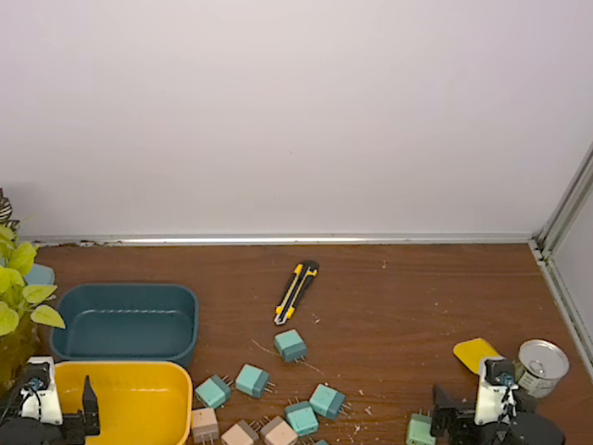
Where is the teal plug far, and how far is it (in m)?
(291, 345), 1.044 m
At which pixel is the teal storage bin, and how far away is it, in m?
(99, 320), 1.105 m
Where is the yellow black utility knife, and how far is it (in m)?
(303, 275), 1.156 m
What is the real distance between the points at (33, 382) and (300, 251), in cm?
62.6
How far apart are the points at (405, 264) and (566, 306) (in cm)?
31.5
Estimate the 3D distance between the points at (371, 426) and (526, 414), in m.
0.276
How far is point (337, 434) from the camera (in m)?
0.961
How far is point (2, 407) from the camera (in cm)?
83.4
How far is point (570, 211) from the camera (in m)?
1.163
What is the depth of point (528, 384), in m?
0.979
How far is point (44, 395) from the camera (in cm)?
79.1
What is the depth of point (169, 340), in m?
1.090
